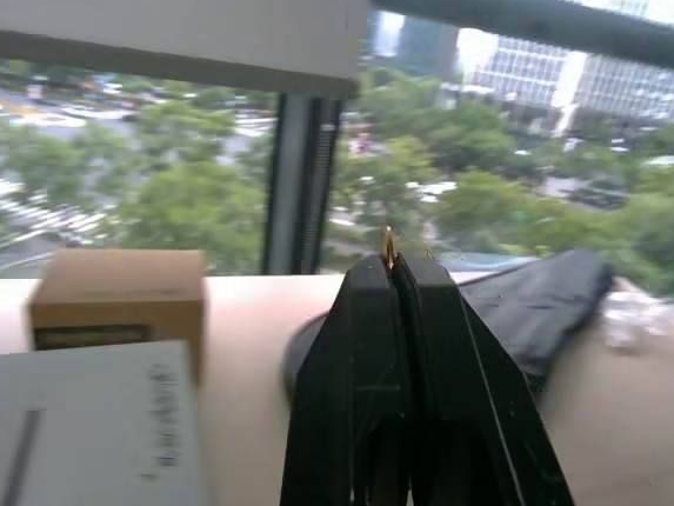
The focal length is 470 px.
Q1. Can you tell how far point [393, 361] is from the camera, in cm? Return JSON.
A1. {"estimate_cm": 7}

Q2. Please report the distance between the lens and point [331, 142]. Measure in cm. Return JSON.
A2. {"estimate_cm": 83}

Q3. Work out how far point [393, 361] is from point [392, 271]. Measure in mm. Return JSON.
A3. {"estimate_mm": 28}

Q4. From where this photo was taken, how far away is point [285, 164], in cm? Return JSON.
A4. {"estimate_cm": 85}

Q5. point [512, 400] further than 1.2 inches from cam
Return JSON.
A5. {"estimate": true}

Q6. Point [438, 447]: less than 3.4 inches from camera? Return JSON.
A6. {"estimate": true}

